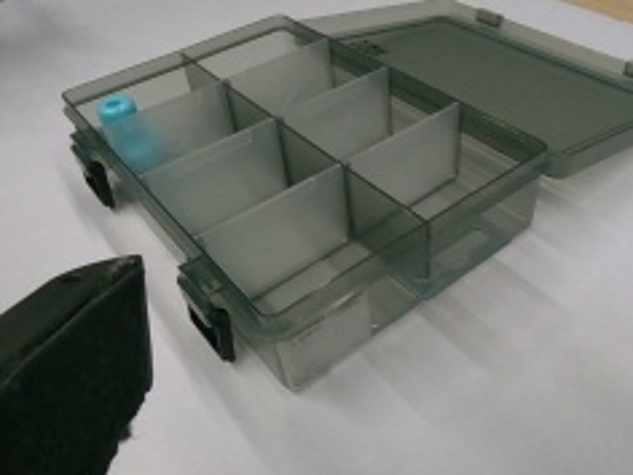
Question: How far is point 274,229 from me, looking through this camera? (Unit: millimeters) Roughly is fine.
Answer: 221 mm

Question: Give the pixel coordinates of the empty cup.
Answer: not visible

Question: Can the camera see the organizer box right now? Write 1 for yes and 0 for no.
Answer: 1

